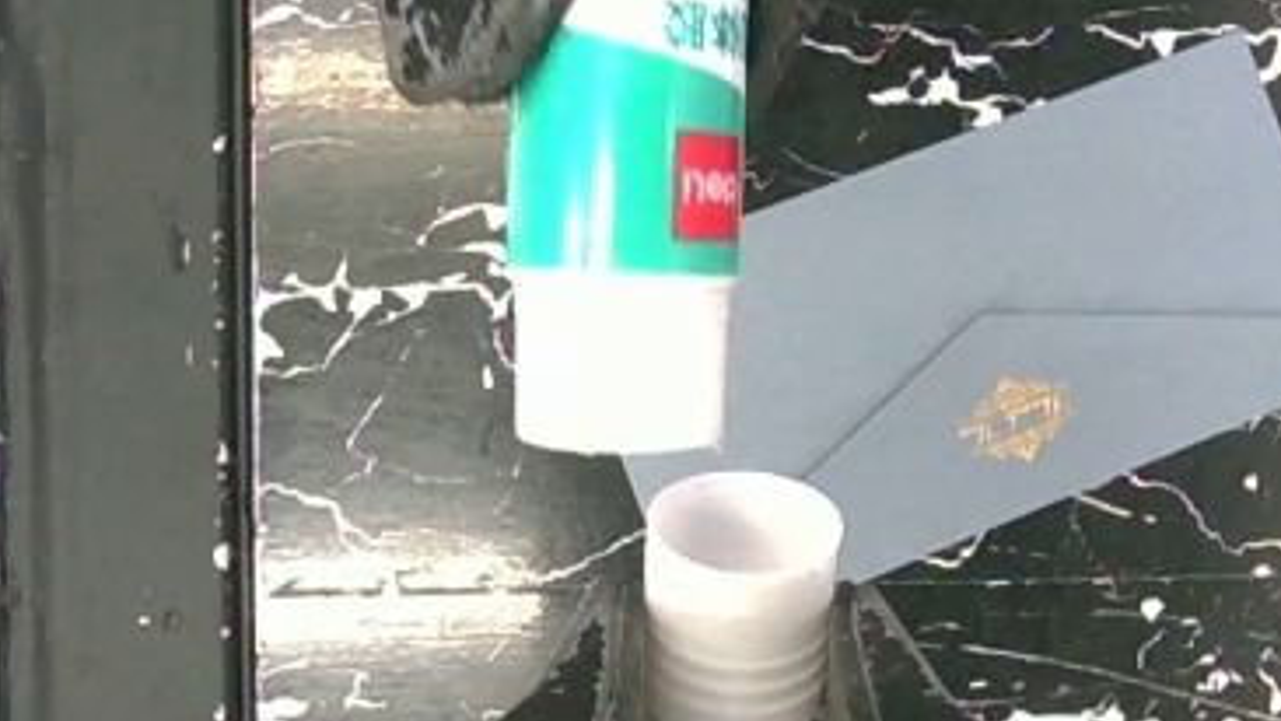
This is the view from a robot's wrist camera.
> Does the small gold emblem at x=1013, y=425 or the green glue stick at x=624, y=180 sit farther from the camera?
the small gold emblem
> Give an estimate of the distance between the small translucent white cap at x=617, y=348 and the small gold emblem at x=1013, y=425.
about 30.4cm
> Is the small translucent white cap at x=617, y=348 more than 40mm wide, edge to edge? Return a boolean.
false
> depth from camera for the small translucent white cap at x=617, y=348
about 10.7cm
